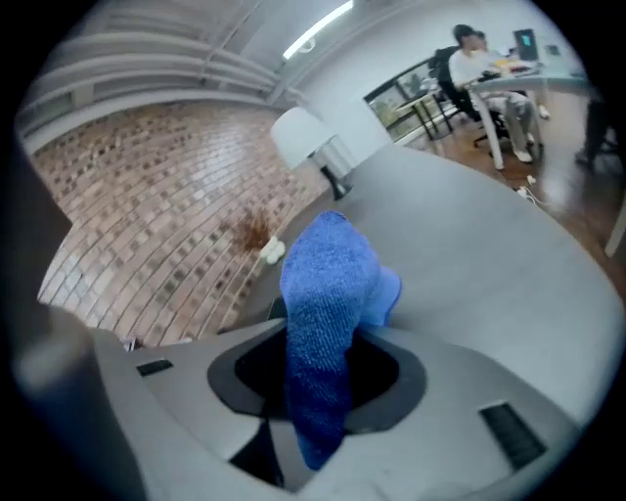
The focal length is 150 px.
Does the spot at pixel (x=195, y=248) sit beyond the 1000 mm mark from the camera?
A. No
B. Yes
A. No
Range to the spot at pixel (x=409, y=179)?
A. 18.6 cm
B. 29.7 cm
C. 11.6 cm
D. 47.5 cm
B. 29.7 cm
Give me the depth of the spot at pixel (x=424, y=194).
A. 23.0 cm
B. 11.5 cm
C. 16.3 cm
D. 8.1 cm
A. 23.0 cm
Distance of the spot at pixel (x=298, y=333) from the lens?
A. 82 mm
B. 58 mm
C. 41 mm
A. 82 mm
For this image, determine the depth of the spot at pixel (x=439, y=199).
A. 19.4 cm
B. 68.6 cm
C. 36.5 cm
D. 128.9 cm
A. 19.4 cm
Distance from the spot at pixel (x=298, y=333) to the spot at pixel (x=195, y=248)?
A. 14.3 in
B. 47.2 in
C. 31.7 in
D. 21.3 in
C. 31.7 in
